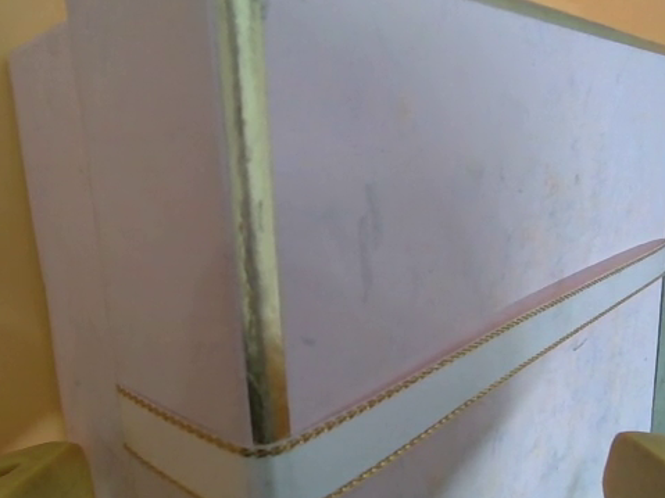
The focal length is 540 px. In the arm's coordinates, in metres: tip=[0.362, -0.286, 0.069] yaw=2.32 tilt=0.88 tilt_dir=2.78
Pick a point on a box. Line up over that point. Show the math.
Box: at (456, 211)
Where the gripper would land: (341, 460)
Gap right in the picture ≈ 0.014 m
Gap up in the picture ≈ 0.043 m
Picture right, in the arm's axes = (cos(yaw), sin(yaw)) = (cos(2.32), sin(2.32)) = (-0.681, 0.732)
Picture up, in the arm's axes = (-sin(yaw), cos(yaw)) = (-0.732, -0.681)
Move = gap right * picture right + gap up * picture up = 0.014 * (-0.681, 0.732) + 0.043 * (-0.732, -0.681) = (-0.041, -0.019) m
Goal = tip + move = (0.362, -0.286) + (-0.041, -0.019) = (0.321, -0.305) m
Length of the move = sqrt((-0.041)^2 + (-0.019)^2) = 0.045 m
Lined up before moving (within 0.02 m)? 0.045 >= 0.02, so no
